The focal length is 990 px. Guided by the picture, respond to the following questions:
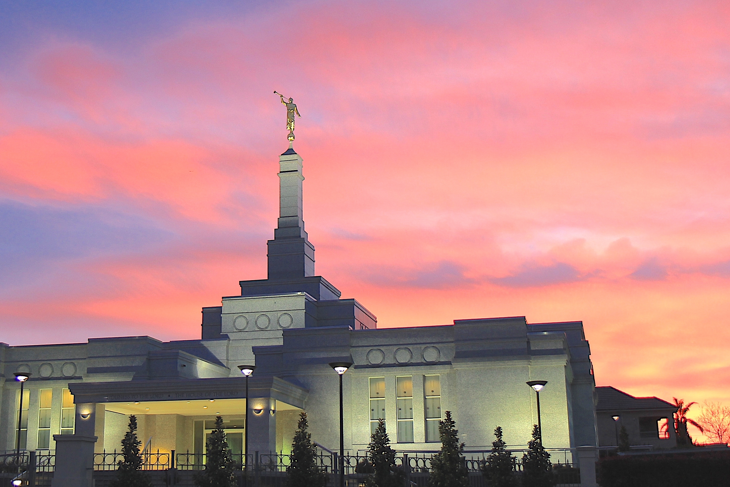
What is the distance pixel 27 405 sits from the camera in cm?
4995

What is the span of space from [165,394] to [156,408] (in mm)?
2776

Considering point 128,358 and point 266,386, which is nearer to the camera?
point 266,386

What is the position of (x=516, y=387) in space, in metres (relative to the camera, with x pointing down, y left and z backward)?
(6.27, -6.54, -44.27)

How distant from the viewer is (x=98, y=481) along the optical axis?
1293 inches

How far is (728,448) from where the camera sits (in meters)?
35.8

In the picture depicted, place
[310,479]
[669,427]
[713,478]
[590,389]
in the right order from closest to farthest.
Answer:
[713,478] → [310,479] → [590,389] → [669,427]

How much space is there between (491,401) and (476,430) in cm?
145

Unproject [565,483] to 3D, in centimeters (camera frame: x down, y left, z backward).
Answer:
(854, -707, -3634)

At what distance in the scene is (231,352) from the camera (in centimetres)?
5286

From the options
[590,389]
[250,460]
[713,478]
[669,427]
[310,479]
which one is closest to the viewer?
[713,478]

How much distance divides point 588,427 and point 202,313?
23371 mm

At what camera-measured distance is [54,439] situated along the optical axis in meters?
28.0

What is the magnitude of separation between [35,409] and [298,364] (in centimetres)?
1409

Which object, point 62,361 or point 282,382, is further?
point 62,361

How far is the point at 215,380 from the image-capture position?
1609 inches

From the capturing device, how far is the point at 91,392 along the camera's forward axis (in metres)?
42.2

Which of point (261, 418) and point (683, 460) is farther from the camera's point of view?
point (261, 418)

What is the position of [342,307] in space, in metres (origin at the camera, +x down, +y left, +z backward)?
(3.51, 1.29, -54.11)

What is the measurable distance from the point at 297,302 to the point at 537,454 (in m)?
24.5

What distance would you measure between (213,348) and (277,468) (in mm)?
17780

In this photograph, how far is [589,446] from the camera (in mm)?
41854

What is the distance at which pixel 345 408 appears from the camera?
151 feet
